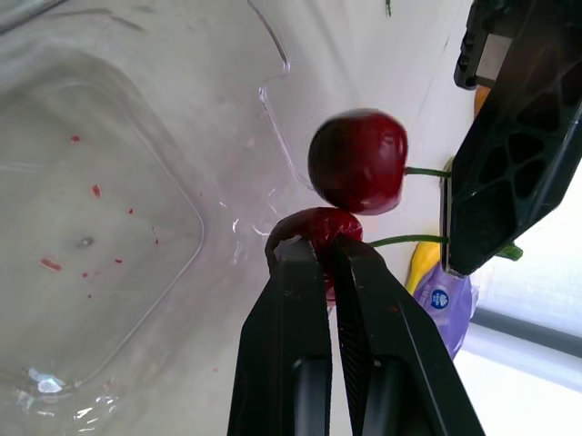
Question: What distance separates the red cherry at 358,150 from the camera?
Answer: Approximately 3.7 inches.

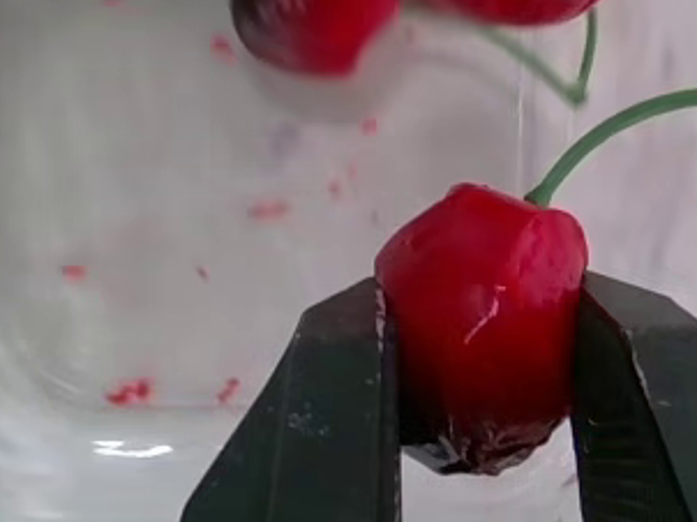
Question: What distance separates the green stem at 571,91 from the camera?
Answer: Approximately 7.2 inches.

